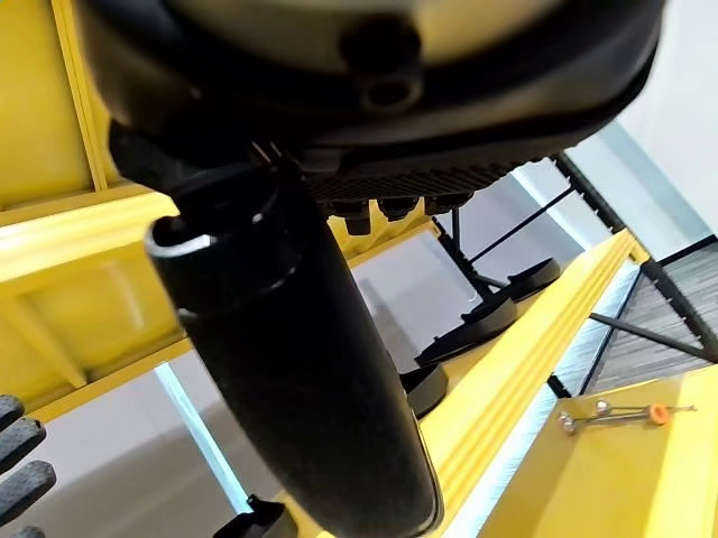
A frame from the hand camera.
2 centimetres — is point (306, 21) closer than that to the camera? no
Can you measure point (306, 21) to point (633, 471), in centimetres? Somewhere around 86.8 centimetres.
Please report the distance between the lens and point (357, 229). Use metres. Estimated at 0.139 metres.
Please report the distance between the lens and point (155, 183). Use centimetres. Approximately 5.5 centimetres.
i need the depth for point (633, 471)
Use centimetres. 62.3 centimetres, roughly.
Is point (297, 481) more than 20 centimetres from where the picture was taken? no
